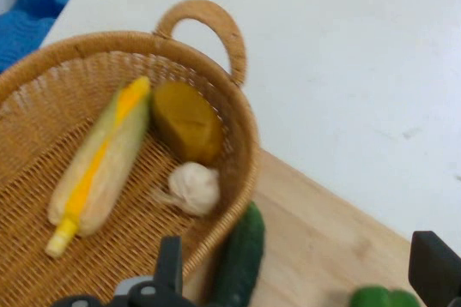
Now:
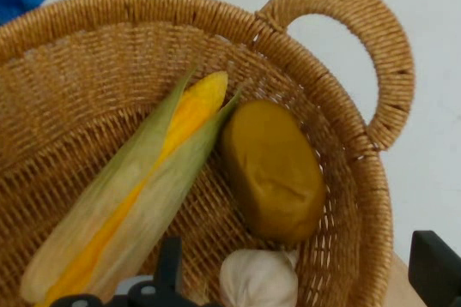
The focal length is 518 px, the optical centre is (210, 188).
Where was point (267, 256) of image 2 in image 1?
[192, 162]
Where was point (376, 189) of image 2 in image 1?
[243, 106]
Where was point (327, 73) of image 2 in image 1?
[201, 54]
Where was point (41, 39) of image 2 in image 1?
[30, 77]
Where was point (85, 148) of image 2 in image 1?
[70, 144]
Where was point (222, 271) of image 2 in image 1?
[169, 181]
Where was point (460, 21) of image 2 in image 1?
[294, 21]
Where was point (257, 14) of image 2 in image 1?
[153, 32]
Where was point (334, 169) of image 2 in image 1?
[224, 110]
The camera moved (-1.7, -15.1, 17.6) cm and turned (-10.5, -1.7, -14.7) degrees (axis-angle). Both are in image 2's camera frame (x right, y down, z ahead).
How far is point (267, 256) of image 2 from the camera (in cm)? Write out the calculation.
In image 1: (192, 162)
Lens distortion: small
Without the rotation = (192, 162) rotated by (10.5, 1.7, 14.7) degrees = (227, 64)
Parallax in y = 64 − 256 = -192 px
Pixels from centre = 64 − 188 = -124 px
Depth = (focal length × move down − pixels from centre × move ahead) / parallax = (518 × (-15.1) − (-124) × 17.6) / (-192) = (-7821.8 − (-2182.4)) / (-192) = -5639.4 / (-192) = 29.4 cm
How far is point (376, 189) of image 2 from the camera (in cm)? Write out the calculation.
In image 1: (243, 106)
Lens distortion: small
Without the rotation = (243, 106) rotated by (10.5, 1.7, 14.7) degrees = (293, 19)
Parallax in y = 19 − 189 = -170 px
Pixels from centre = 19 − 188 = -169 px
Depth = (focal length × move down − pixels from centre × move ahead) / parallax = (518 × (-15.1) − (-169) × 17.6) / (-170) = (-7821.8 − (-2974.4)) / (-170) = -4847.4 / (-170) = 28.5 cm
